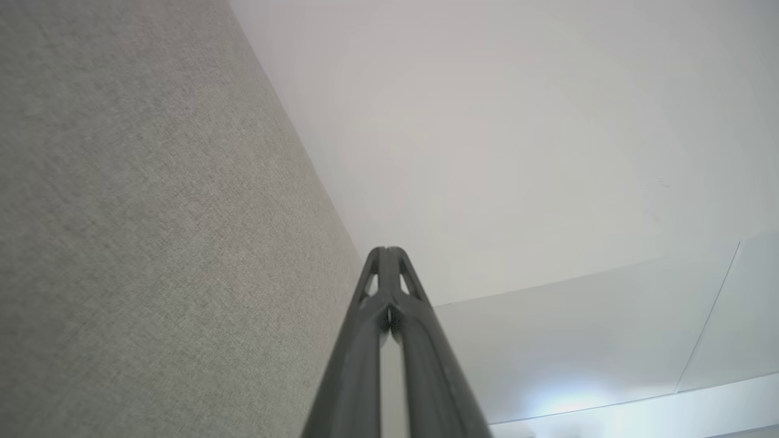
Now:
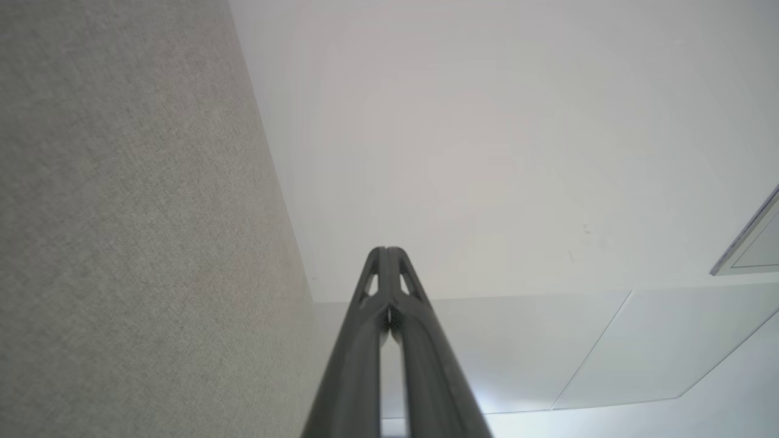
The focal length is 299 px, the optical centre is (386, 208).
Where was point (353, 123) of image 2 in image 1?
[390, 139]
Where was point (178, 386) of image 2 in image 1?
[286, 392]
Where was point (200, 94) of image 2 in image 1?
[258, 149]
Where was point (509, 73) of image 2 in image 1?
[531, 48]
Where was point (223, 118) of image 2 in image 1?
[279, 164]
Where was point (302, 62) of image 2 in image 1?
[333, 97]
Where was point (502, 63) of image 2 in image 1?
[521, 41]
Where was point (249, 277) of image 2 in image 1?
[327, 294]
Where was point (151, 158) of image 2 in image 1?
[232, 208]
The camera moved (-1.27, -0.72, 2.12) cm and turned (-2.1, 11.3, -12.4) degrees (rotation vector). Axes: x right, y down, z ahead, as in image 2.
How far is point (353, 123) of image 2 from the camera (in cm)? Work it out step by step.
Match in image 1: (390, 139)
Lens distortion: small
With the camera's turn undone = (390, 139) rotated by (2.1, -11.3, 12.4) degrees = (347, 123)
Parallax in x = 347 - 353 = -6 px, too small to triangulate
Depth by eye ≈ 53.7 cm
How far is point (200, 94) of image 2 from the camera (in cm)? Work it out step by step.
Match in image 1: (258, 149)
Lens distortion: small
With the camera's turn undone = (258, 149) rotated by (2.1, -11.3, 12.4) degrees = (199, 94)
Parallax in x = 199 - 200 = -1 px, too small to triangulate
Depth by eye ≈ 23.9 cm
